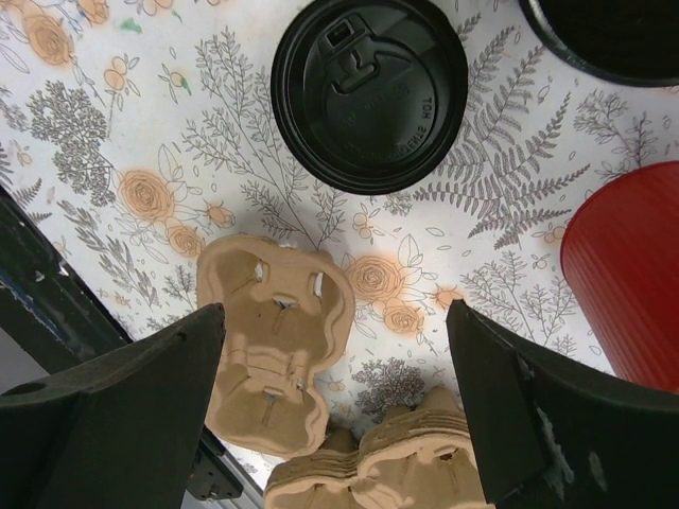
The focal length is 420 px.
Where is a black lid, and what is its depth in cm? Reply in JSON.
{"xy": [368, 80], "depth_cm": 19.8}
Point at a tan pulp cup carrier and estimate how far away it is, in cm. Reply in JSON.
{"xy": [286, 297], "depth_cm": 32.0}
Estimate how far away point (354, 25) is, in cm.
19.0
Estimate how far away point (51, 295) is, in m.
0.370
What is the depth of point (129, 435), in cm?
8.4
